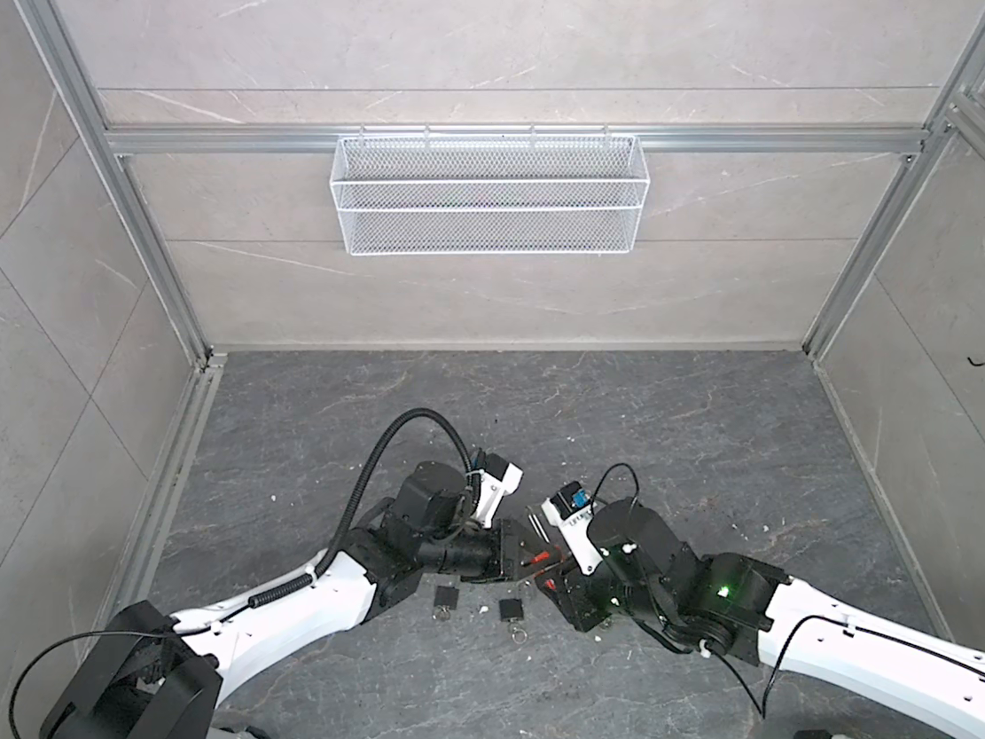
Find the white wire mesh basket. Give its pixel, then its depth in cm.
(395, 204), 102.3 cm
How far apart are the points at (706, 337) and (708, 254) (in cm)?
20.4
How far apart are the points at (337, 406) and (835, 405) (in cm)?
92.7
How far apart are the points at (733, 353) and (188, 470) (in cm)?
100.6
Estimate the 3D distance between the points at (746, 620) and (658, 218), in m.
0.719
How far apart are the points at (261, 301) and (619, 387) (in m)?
0.674
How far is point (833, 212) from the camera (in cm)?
105.5
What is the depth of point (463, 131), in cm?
91.6
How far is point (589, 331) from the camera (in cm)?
124.4
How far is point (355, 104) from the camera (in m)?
0.913
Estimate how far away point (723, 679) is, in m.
0.848
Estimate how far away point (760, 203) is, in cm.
104.3
